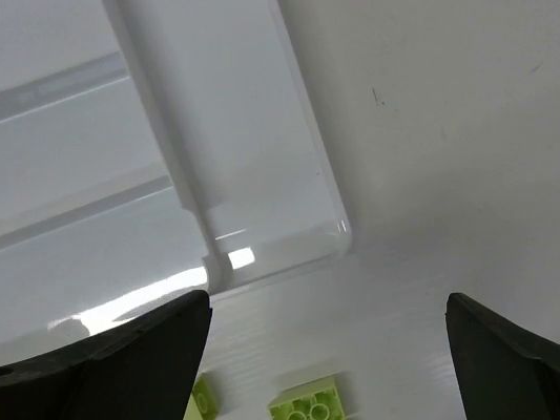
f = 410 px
* **fingertips → the lime green two-tube brick at pixel (306, 414):** 15.9 cm
